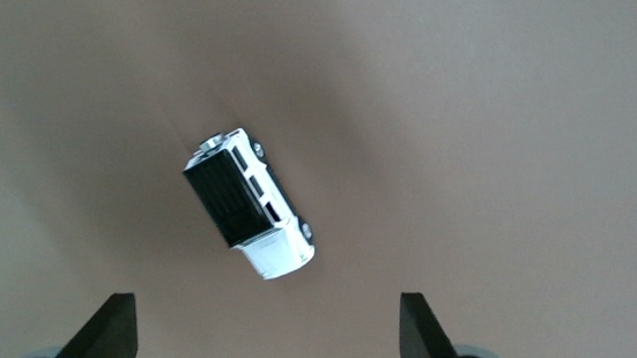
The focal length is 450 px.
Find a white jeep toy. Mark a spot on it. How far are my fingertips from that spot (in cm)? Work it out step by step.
Where the fingertips would meet: pixel (269, 301), depth ≈ 16.4 cm
White jeep toy: pixel (228, 172), depth ≈ 33.4 cm
Ahead = object depth − fingertip depth = 33.4 − 16.4 = 17.0 cm
Right of the fingertips ≈ -4.1 cm
Down from the fingertips ≈ -3.2 cm
Total distance = √(ahead² + right² + down²) = √(17.0² + (-4.1)² + (-3.2)²) = 17.8 cm
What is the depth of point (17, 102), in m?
0.405
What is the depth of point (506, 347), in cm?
37.9
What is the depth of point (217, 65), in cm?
36.4
